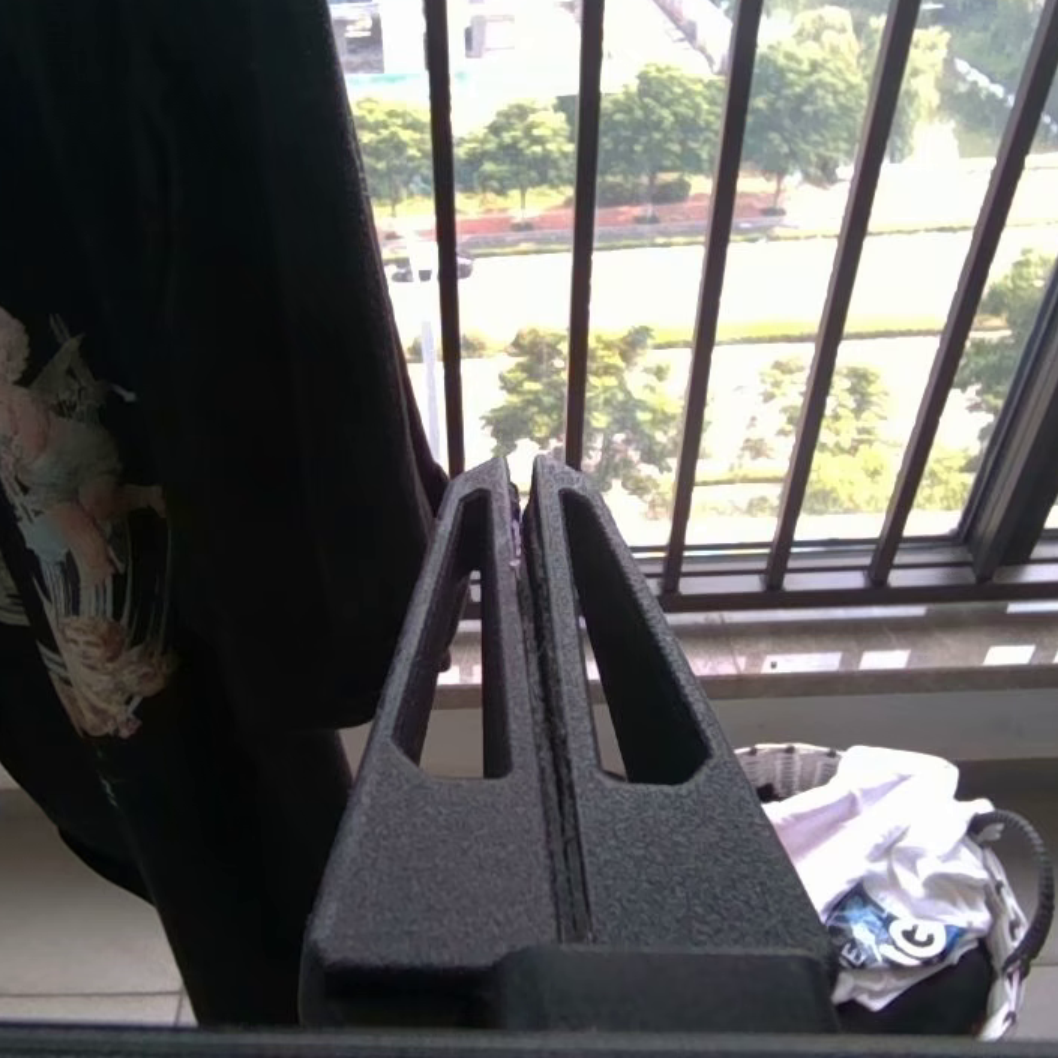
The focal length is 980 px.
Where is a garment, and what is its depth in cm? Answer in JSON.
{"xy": [874, 830], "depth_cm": 91.5}
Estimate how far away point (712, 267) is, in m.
0.93
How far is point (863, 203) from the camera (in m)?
0.89
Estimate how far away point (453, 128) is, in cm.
85.4
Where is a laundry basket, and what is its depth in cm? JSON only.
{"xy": [787, 767], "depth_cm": 100.9}
